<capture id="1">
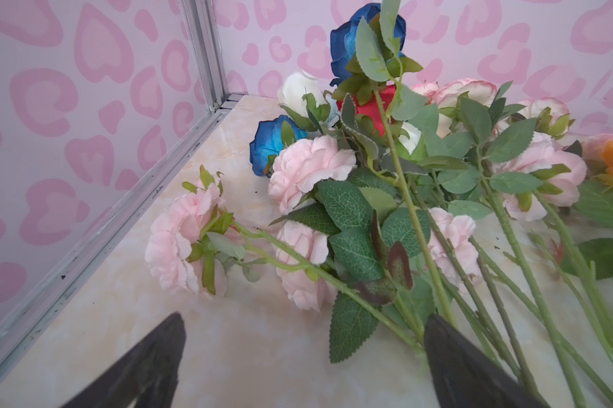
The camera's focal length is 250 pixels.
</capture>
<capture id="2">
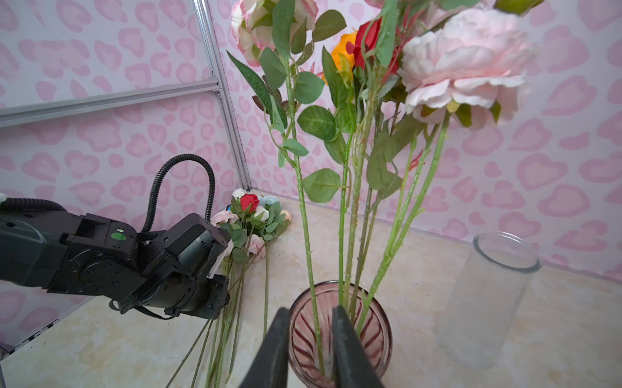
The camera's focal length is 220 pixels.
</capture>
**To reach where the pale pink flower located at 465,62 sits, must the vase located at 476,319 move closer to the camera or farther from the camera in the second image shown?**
closer

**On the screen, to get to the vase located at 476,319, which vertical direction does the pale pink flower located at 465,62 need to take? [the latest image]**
down

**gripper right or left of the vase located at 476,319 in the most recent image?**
left

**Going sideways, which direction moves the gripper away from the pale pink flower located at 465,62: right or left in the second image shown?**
left

